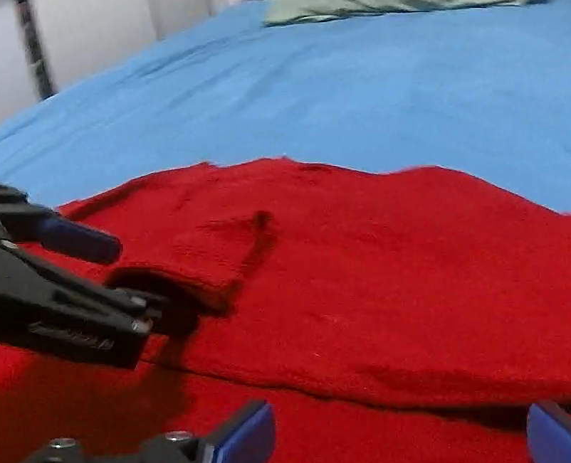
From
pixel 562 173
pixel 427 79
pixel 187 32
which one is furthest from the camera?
pixel 187 32

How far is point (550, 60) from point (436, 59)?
153mm

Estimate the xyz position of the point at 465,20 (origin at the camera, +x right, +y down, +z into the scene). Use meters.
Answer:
(0.315, -0.403, 0.899)

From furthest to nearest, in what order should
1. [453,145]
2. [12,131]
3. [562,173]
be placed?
[12,131] → [453,145] → [562,173]

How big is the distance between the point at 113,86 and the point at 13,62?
33.1cm

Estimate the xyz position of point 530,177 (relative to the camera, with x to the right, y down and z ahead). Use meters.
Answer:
(0.170, -0.042, 0.346)

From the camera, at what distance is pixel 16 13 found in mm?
1057

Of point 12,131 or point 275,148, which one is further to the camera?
point 12,131

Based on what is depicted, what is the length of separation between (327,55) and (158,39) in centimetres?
102.9

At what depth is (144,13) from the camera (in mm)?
1553

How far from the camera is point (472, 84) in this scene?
55.0 centimetres

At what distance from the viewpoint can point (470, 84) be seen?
0.55 meters

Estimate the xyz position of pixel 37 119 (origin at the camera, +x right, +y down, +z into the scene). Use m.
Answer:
(-0.461, -0.212, 0.887)

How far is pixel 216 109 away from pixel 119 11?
3.339 ft

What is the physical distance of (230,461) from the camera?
103 mm

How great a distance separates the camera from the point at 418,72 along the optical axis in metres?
0.63

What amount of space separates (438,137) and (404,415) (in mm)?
304

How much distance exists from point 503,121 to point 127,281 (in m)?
0.35

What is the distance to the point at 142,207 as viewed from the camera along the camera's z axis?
0.40 meters

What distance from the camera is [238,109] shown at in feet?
2.11

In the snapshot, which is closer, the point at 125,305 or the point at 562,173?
the point at 125,305

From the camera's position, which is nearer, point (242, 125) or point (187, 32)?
point (242, 125)

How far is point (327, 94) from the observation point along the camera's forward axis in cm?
61.9
